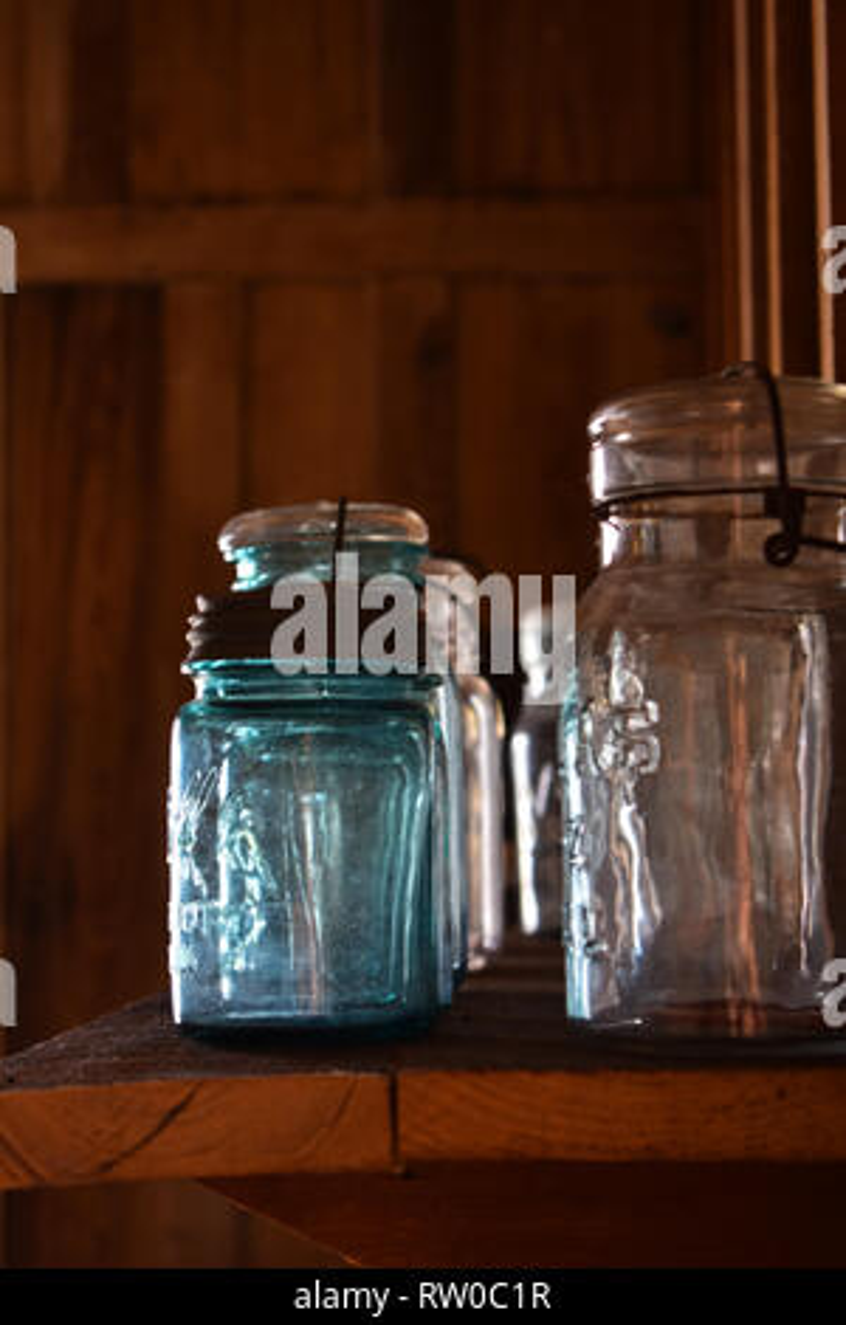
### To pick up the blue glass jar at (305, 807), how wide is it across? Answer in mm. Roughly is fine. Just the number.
69

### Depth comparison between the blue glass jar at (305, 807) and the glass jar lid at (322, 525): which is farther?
glass jar lid

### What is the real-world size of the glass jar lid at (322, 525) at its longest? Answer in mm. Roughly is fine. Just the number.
58

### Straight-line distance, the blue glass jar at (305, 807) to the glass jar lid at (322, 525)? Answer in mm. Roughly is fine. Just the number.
130

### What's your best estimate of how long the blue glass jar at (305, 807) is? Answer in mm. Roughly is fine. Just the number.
130

